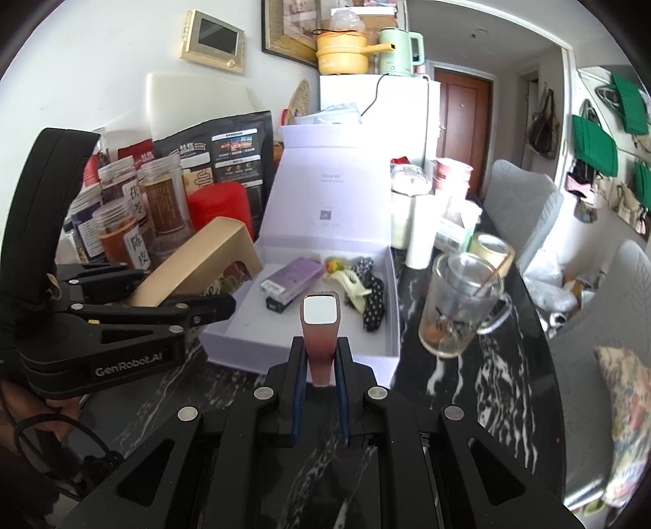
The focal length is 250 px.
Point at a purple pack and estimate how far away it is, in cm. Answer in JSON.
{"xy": [291, 277], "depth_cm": 35.4}
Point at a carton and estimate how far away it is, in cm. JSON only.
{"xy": [195, 261], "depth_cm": 14.4}
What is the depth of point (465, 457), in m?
0.044
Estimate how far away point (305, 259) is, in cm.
38.8
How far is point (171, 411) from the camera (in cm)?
21.8
